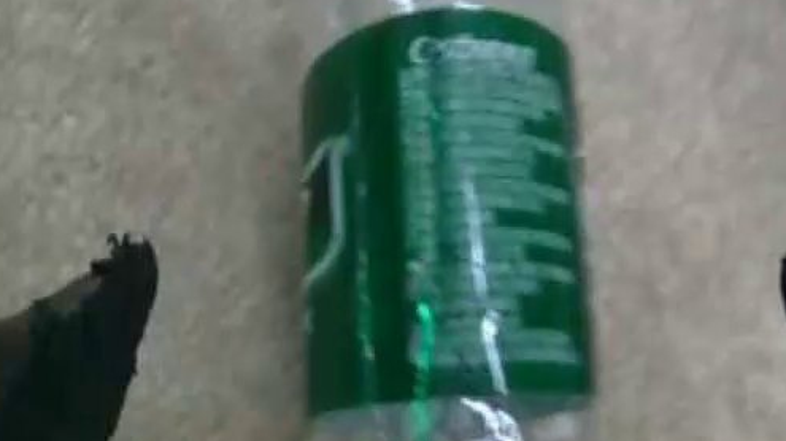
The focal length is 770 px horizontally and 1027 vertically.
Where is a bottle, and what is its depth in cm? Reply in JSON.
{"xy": [448, 360], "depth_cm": 13.1}
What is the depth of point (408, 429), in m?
0.132
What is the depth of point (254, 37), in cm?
17.8
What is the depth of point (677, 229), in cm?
22.5
